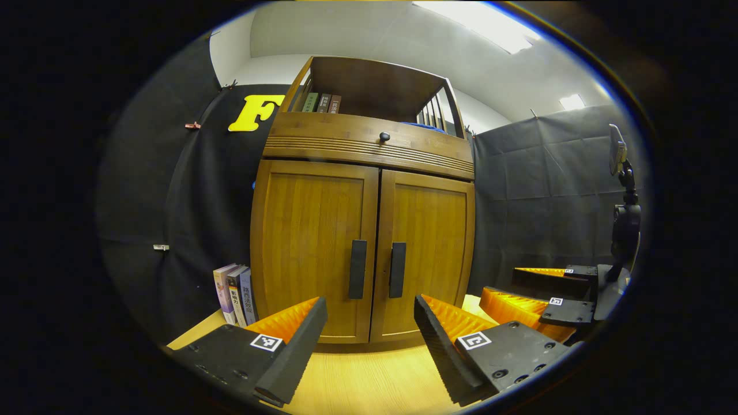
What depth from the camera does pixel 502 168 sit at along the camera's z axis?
3.312 feet

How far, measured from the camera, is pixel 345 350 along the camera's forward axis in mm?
407

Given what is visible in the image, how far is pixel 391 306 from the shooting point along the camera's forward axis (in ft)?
1.337

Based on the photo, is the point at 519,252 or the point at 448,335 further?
the point at 519,252

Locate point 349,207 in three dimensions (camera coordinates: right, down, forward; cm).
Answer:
(-3.6, -0.7, 40.3)

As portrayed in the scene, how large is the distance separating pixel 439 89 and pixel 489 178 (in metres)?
0.835

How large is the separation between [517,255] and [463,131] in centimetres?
93.3

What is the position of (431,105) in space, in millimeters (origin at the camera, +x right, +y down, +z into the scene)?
(312, -568, 710)

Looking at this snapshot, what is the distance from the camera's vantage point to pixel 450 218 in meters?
0.449

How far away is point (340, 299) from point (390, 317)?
0.488 ft

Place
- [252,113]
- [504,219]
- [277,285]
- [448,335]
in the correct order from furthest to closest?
[504,219] > [252,113] > [277,285] > [448,335]

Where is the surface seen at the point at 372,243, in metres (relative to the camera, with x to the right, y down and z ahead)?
(0.013, 0.083, 0.404)

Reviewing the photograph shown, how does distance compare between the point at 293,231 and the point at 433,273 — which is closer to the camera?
the point at 293,231

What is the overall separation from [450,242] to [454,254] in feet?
0.142

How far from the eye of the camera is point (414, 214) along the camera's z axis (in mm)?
431

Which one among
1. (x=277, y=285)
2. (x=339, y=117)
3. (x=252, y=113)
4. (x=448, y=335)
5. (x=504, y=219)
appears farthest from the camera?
(x=504, y=219)

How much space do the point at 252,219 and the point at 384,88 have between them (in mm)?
817

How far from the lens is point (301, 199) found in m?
0.384

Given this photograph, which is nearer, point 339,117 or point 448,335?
point 448,335

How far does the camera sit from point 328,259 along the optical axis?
0.388 metres

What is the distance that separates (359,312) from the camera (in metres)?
0.392

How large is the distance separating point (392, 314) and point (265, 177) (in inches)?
19.35

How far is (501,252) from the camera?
0.952 m
